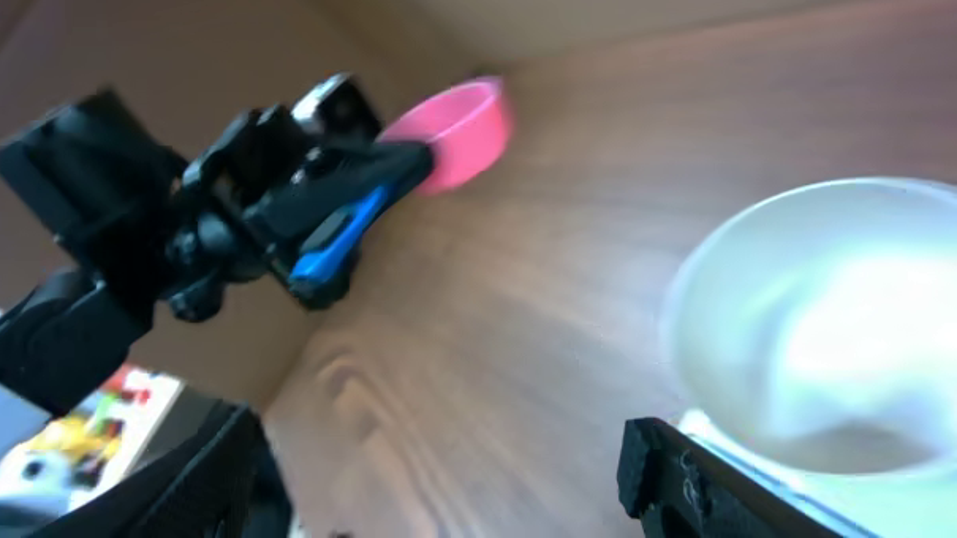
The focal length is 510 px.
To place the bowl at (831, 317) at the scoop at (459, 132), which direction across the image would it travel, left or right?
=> left
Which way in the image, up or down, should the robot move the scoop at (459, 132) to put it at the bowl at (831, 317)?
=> down
